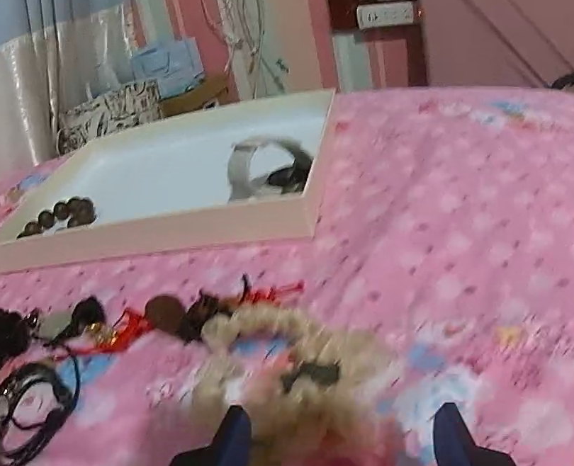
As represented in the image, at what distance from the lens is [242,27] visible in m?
1.098

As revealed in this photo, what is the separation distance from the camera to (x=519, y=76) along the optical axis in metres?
0.893

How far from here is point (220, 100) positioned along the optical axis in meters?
1.139

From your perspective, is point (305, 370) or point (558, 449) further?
point (305, 370)

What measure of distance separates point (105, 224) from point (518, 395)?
285 millimetres

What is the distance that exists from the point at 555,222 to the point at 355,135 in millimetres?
216

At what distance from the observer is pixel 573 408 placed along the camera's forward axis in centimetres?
13.8

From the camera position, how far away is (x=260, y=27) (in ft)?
3.570

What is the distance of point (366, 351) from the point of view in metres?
0.191

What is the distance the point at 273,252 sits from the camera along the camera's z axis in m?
0.279

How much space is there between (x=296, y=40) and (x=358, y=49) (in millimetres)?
163

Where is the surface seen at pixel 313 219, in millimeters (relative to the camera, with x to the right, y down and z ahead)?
(17, -9, 283)

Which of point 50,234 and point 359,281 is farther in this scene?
point 50,234

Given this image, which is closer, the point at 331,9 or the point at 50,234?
the point at 50,234

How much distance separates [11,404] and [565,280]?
1.057 feet

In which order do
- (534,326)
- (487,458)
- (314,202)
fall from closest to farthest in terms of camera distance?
1. (487,458)
2. (534,326)
3. (314,202)

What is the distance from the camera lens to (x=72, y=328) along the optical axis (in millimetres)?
250

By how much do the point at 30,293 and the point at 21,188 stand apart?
287mm

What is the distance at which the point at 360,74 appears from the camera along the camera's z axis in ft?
3.664

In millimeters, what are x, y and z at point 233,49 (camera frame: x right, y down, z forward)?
(-157, -509, 1134)

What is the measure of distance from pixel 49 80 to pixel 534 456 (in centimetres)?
98.8

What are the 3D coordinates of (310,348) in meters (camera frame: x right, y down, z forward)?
(0.010, 0.052, 0.191)

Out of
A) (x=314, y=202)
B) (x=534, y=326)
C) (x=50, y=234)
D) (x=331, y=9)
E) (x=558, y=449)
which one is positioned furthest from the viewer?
(x=331, y=9)
